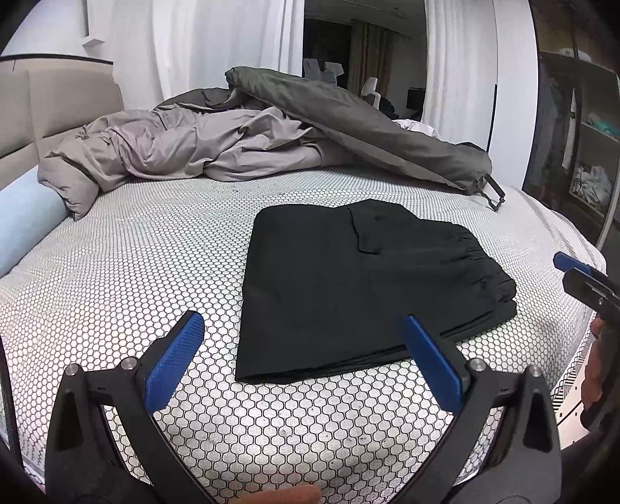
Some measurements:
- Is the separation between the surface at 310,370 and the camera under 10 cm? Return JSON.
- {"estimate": false}
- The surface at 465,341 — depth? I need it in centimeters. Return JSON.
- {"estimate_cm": 28.3}
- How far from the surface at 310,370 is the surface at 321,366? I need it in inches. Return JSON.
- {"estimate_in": 0.5}
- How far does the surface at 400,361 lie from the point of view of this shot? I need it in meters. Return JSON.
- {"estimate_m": 0.271}
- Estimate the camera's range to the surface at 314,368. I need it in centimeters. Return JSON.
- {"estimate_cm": 25.2}
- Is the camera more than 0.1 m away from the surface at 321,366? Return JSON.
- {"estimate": true}
